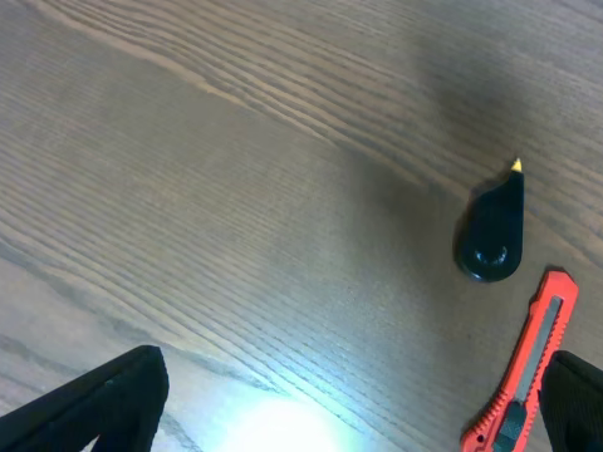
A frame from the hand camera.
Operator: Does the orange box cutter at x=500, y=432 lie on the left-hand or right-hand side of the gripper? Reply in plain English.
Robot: Horizontally, the orange box cutter at x=500, y=432 is offset from the gripper to the right.
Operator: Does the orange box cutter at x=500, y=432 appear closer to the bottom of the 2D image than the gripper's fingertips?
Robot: Yes.
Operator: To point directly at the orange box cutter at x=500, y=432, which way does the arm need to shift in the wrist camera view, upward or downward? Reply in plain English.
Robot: In this camera frame, the fingers aim at the orange box cutter at x=500, y=432 once they move down.
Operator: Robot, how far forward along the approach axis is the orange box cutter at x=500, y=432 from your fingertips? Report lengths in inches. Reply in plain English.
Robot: The remaining forward travel before the fingers are even with the orange box cutter at x=500, y=432 is 4.5 in.
